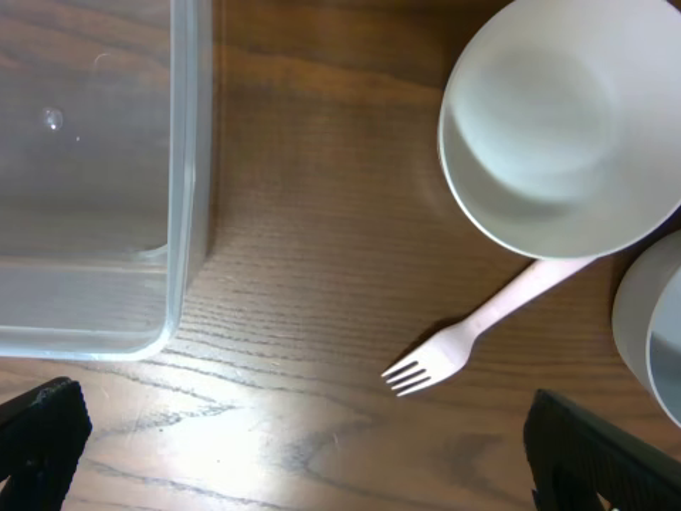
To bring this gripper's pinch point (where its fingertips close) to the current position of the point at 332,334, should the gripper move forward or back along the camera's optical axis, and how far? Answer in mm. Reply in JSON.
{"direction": "forward", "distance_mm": 174}

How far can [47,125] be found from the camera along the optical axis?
0.773ft

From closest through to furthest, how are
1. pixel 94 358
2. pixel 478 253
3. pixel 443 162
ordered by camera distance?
pixel 94 358, pixel 443 162, pixel 478 253

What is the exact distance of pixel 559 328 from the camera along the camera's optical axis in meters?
0.278

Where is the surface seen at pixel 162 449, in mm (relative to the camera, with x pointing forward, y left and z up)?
(274, 110, -119)

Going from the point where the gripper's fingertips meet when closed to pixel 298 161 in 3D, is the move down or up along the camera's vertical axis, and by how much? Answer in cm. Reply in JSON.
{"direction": "up", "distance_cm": 8.6}

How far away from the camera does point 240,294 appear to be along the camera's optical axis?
260mm

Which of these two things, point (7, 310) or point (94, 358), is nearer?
point (94, 358)

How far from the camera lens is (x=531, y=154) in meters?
0.257

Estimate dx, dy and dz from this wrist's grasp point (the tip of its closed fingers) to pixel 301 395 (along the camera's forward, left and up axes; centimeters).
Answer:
(17.9, 1.5, -4.9)

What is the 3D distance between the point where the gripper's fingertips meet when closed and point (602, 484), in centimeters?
5.3

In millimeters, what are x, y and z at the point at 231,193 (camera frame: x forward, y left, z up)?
(250, 60, 34)

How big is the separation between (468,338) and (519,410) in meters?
0.061

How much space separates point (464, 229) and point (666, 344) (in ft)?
0.452

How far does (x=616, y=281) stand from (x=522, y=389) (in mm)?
81

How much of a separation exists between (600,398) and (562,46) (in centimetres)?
20.1

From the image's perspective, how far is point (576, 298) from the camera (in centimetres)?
27.5

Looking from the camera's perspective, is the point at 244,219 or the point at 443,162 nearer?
the point at 443,162

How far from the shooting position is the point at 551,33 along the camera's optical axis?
24.1 cm

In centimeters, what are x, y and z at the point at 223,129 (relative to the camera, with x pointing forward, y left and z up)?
(24.4, 6.4, 6.8)

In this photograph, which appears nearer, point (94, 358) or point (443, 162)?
point (94, 358)

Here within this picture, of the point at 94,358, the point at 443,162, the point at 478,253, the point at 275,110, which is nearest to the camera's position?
the point at 94,358

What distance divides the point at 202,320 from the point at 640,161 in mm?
246

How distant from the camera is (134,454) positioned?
27.3cm

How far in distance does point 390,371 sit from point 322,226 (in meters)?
0.094

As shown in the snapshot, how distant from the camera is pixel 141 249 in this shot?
25.1 cm

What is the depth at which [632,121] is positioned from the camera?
24.9 cm
